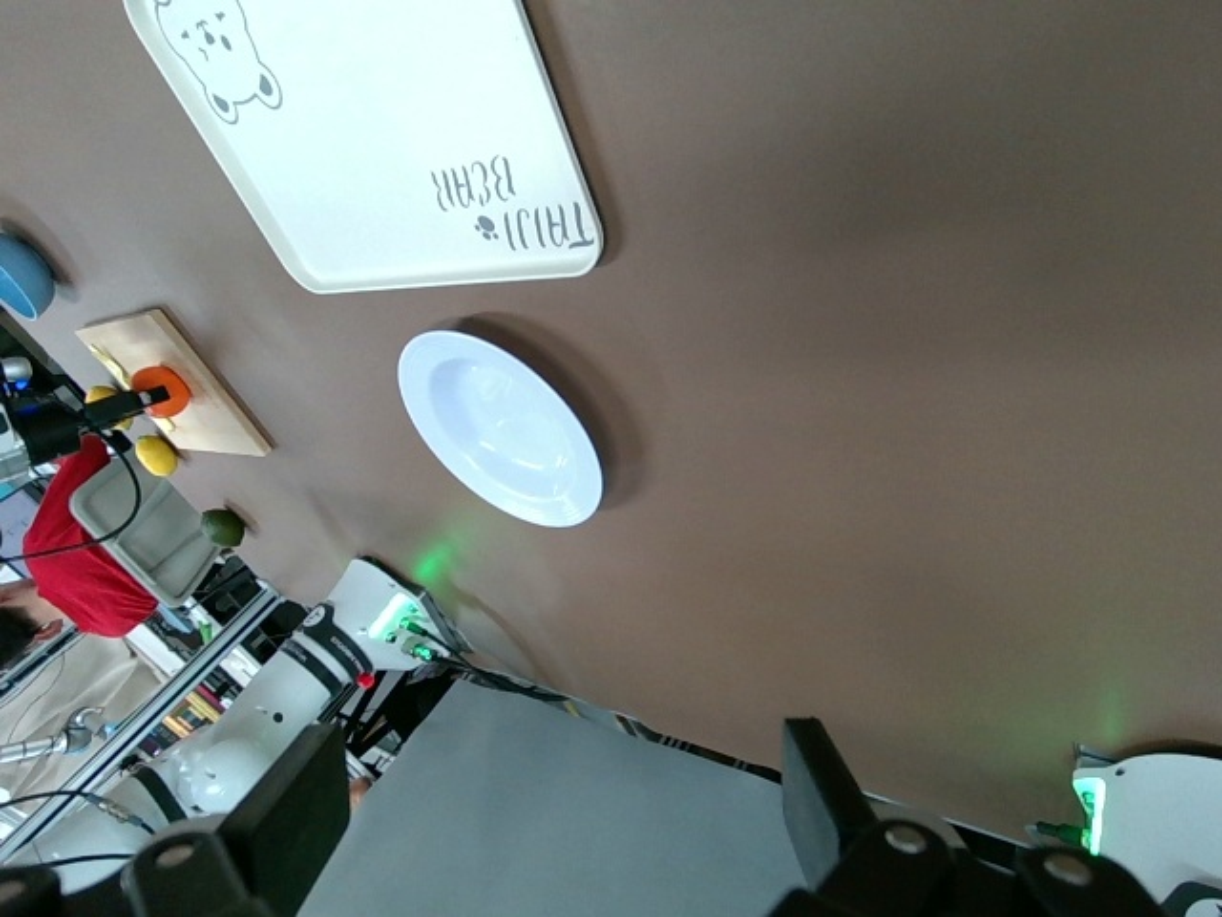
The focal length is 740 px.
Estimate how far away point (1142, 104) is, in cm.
29.6
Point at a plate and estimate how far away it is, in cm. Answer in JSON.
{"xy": [489, 419], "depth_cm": 69.4}
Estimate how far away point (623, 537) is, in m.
0.726
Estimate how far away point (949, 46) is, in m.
0.317
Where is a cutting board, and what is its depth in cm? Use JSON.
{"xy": [134, 342], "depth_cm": 104.4}
